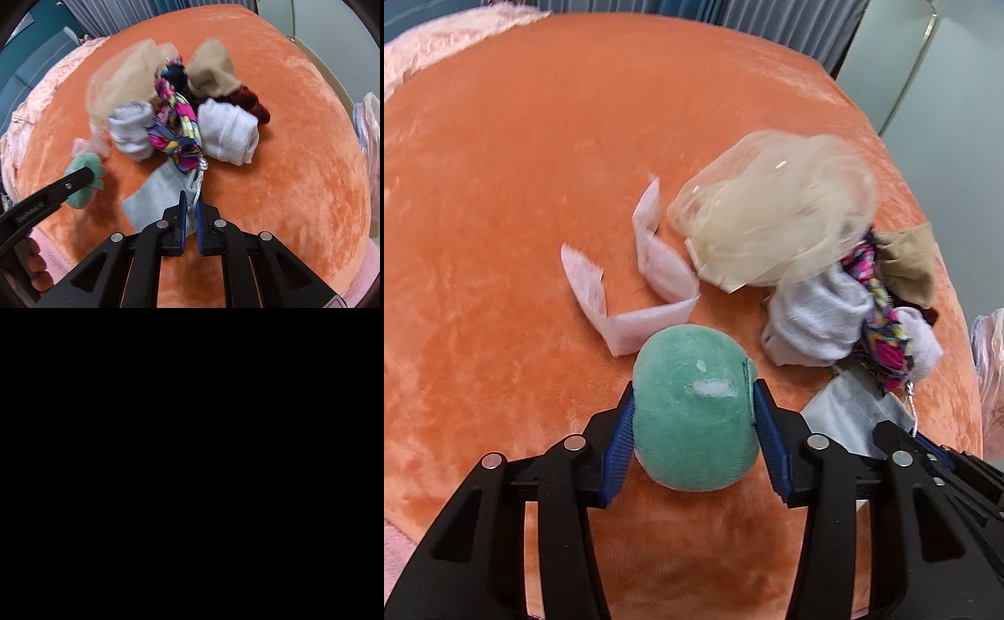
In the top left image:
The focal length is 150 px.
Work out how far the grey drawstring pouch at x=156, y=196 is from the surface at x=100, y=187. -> Roughly 2.7 inches.
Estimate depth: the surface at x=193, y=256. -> Roughly 4.6 inches.
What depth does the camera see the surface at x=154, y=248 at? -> Roughly 2.3 inches.
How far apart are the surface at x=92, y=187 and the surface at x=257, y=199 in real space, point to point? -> Roughly 6.6 inches.
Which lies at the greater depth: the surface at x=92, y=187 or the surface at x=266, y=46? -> The surface at x=266, y=46.
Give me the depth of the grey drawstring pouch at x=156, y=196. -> Roughly 5.4 inches.
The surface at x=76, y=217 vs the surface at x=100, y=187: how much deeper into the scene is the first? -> Roughly 0.9 inches.
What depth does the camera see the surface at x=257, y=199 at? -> Roughly 4.8 inches.
